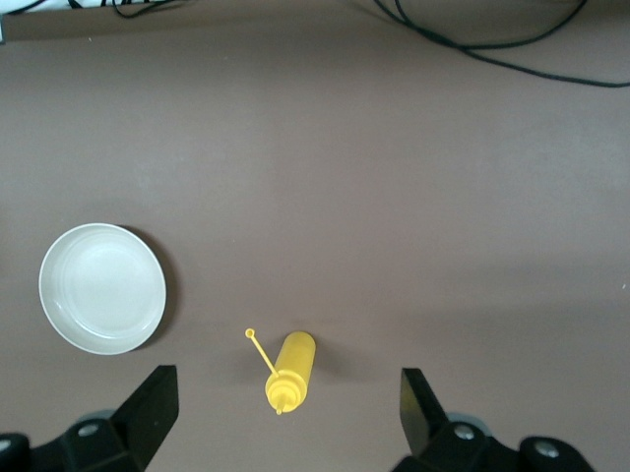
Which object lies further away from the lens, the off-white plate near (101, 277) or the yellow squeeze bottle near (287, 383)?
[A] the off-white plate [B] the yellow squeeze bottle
A
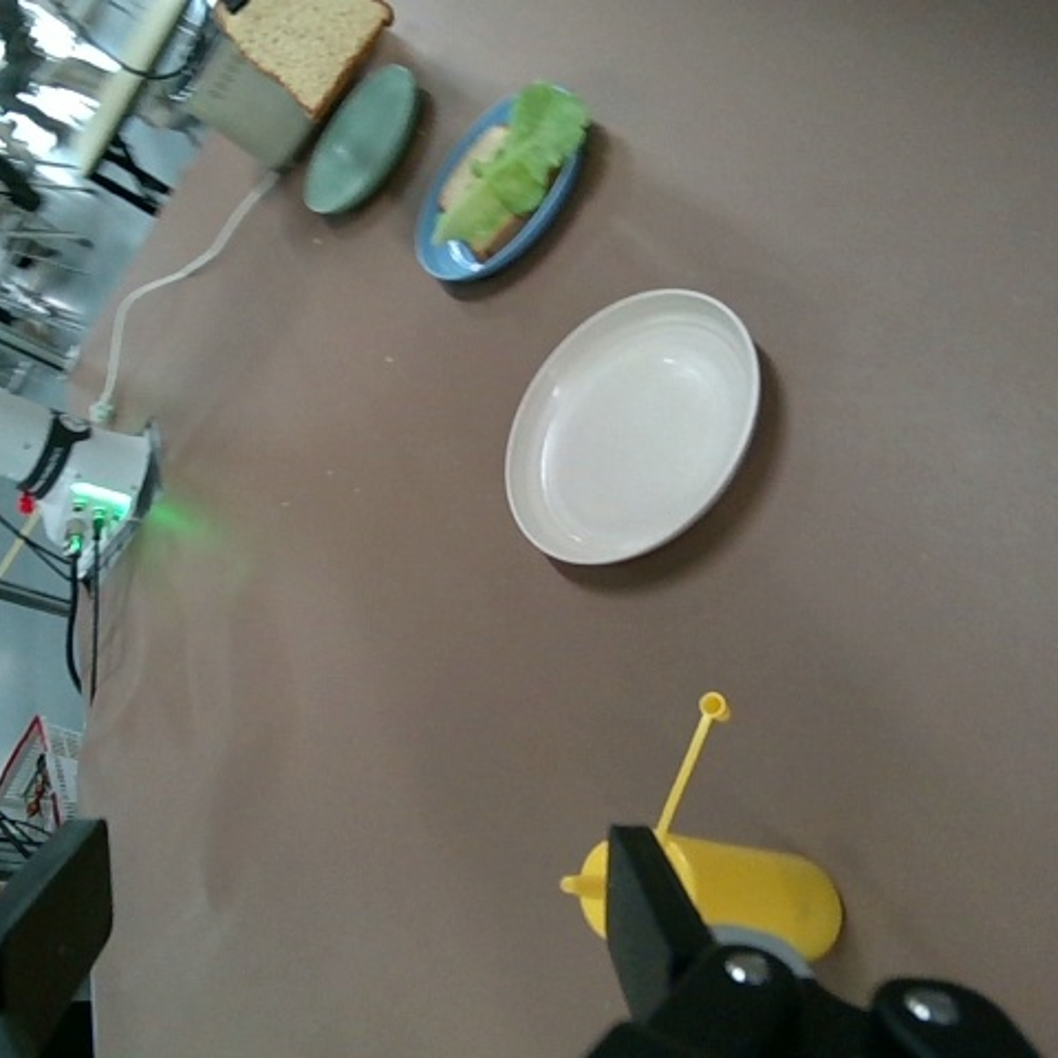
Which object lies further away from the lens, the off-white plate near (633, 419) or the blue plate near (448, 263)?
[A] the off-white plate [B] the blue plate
B
